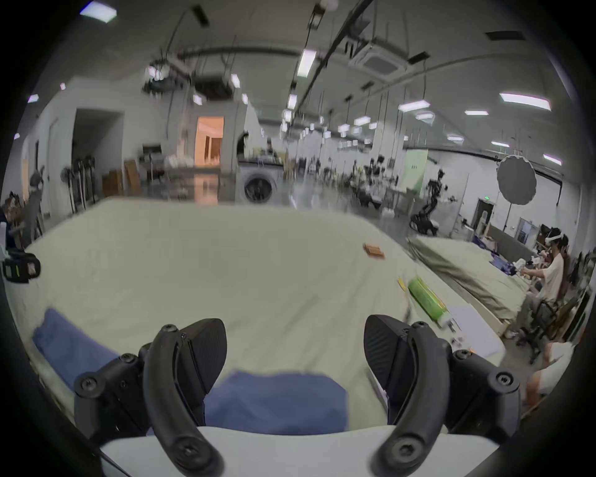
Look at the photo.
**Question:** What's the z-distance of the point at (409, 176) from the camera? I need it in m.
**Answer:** 4.57 m

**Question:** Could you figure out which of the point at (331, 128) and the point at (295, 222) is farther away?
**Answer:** the point at (331, 128)

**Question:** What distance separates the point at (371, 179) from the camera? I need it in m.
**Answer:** 4.80 m

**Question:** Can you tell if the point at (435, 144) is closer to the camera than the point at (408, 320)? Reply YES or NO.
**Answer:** NO

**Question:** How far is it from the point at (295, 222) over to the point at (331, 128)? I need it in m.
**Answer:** 8.84 m

